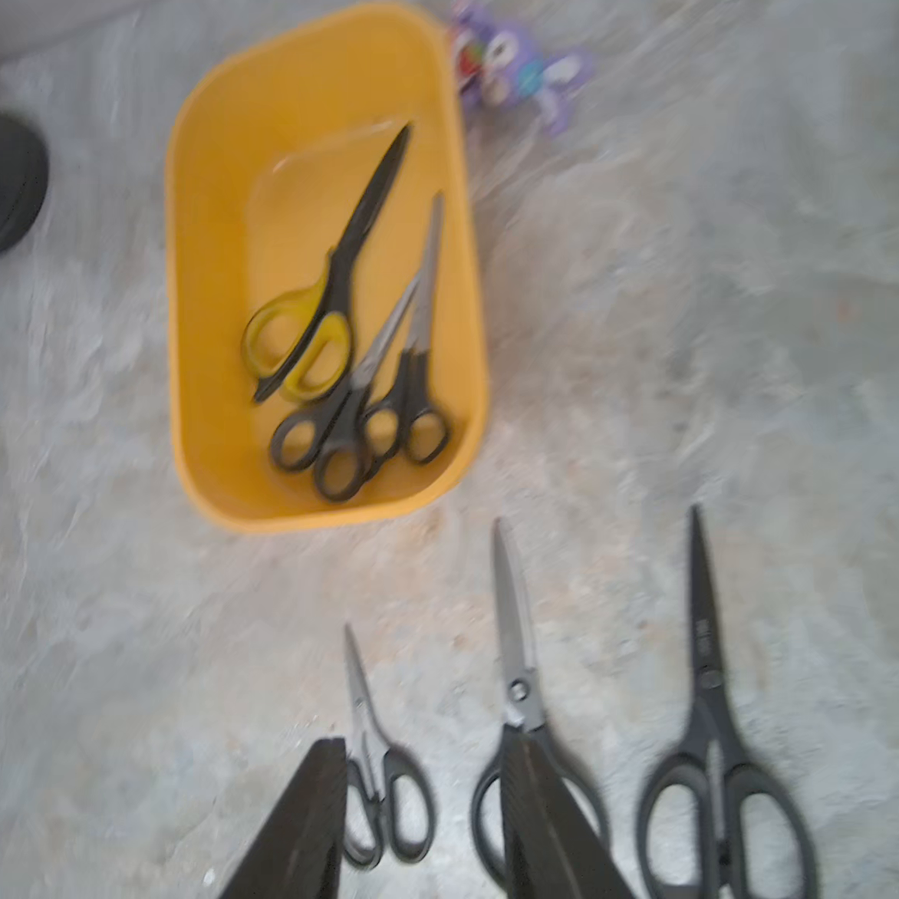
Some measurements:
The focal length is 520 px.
The yellow box seen at (288, 123) within 70 centimetres of the fingers' ends?
Yes.

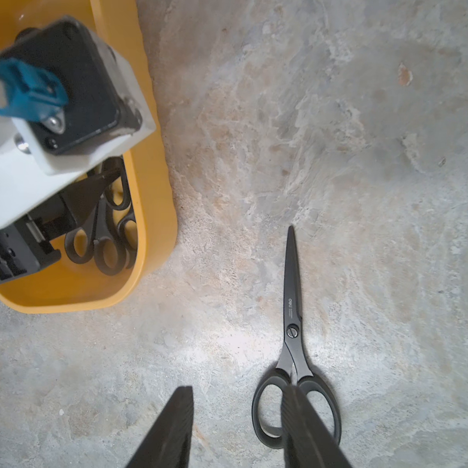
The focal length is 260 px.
The scissors seen at (311, 382) within 10 centimetres of the fingers' ends?
No.

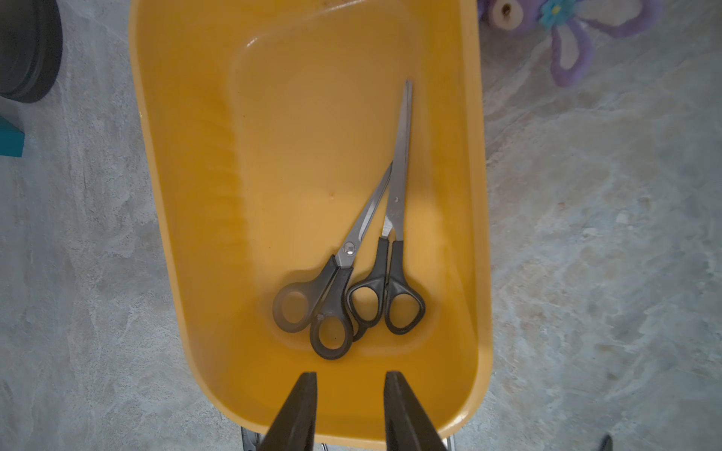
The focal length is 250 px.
The purple rabbit toy seen at (620, 17) within 8 centimetres of the fingers' ends?
No.

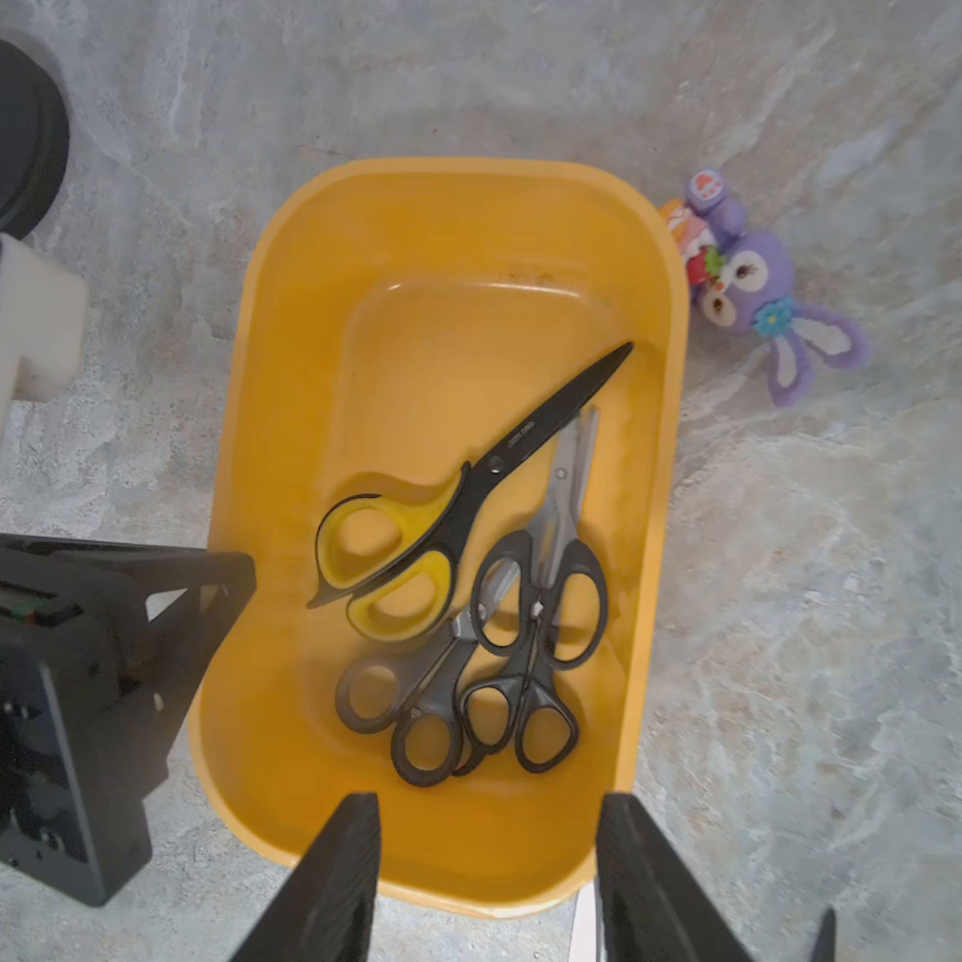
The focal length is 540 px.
The purple bunny toy seen at (737, 262) within 40 centimetres of the fingers' ends?
Yes.

